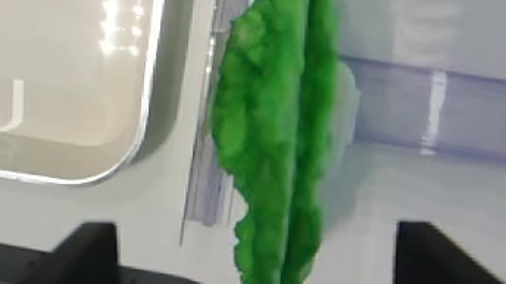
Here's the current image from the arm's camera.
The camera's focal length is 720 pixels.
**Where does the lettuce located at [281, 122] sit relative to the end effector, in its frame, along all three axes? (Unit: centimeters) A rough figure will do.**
1 centimeter to the right, 1 centimeter up, 5 centimeters forward.

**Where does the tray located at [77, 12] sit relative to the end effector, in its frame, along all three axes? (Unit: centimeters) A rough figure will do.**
7 centimeters to the left, 0 centimeters up, 18 centimeters forward.

